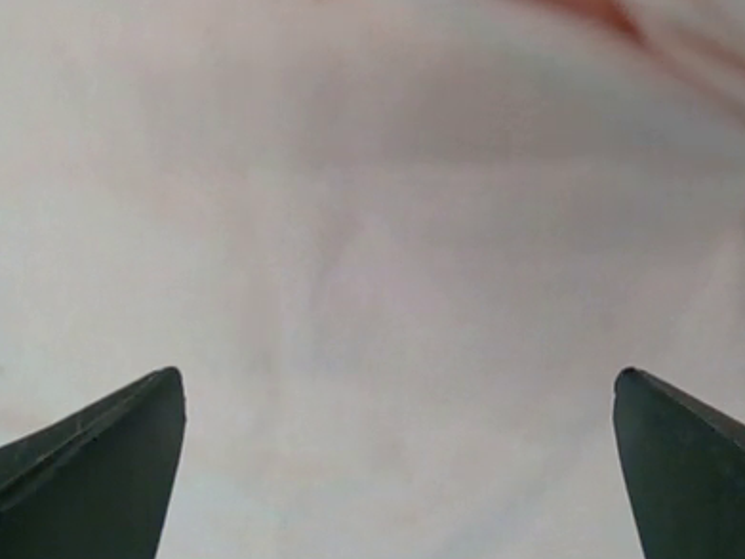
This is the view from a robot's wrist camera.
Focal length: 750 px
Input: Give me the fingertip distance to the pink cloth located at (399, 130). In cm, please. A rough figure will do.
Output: 7 cm.
